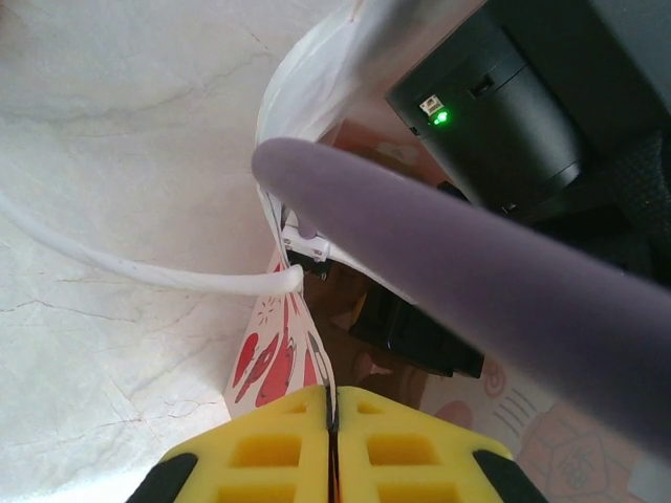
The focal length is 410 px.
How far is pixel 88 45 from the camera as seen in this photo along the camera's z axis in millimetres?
280

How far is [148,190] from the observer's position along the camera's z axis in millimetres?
293

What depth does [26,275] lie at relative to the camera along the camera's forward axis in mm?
254

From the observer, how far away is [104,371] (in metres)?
0.27

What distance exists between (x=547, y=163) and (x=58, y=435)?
30.6 centimetres

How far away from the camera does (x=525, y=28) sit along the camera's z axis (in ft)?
0.33

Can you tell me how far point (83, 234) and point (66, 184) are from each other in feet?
0.11

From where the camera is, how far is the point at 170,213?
0.982ft

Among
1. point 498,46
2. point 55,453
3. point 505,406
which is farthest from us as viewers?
point 55,453

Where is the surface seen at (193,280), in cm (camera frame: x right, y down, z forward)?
(-9.9, 2.0, 29.9)

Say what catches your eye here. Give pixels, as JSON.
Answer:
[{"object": "paper bag", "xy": [278, 351]}]

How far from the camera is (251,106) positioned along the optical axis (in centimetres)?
33.6

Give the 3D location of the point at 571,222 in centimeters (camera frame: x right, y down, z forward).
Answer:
(7.9, -1.0, 13.4)

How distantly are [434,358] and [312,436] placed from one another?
14.7 cm

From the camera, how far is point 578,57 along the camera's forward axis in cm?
10.0

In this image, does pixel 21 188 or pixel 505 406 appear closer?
pixel 505 406

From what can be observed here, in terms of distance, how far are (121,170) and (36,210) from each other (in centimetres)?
5.7

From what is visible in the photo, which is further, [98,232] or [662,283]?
[98,232]
